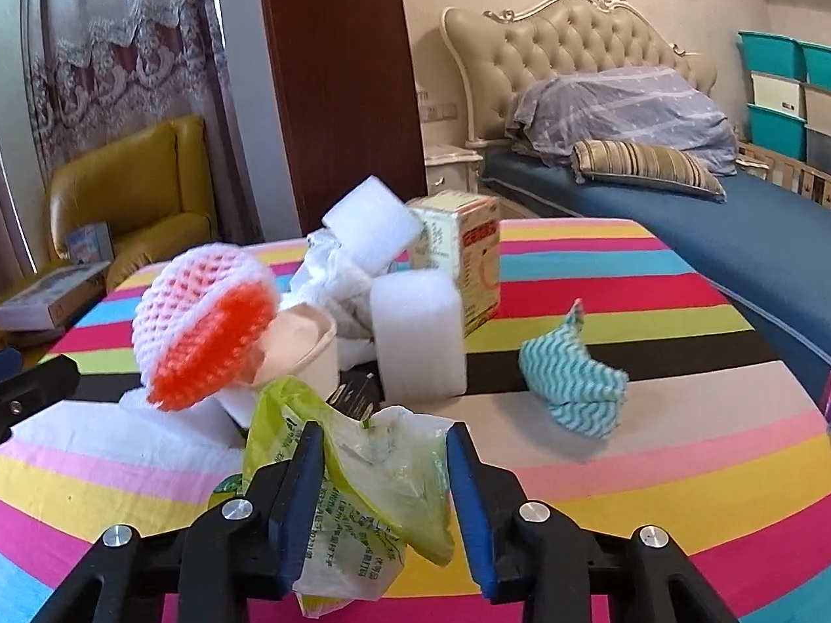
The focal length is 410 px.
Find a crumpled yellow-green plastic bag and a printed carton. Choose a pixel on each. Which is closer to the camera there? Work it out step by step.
Crumpled yellow-green plastic bag: pixel (375, 493), depth ≈ 11.4 cm
Printed carton: pixel (464, 260), depth ≈ 27.3 cm
Comparison: 11.4 < 27.3
Closer: crumpled yellow-green plastic bag
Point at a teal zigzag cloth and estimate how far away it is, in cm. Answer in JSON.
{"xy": [572, 375], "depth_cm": 20.7}
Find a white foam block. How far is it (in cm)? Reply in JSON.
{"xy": [418, 339], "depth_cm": 22.8}
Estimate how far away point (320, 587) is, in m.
0.10
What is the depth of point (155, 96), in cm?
138.7
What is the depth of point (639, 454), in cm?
18.8
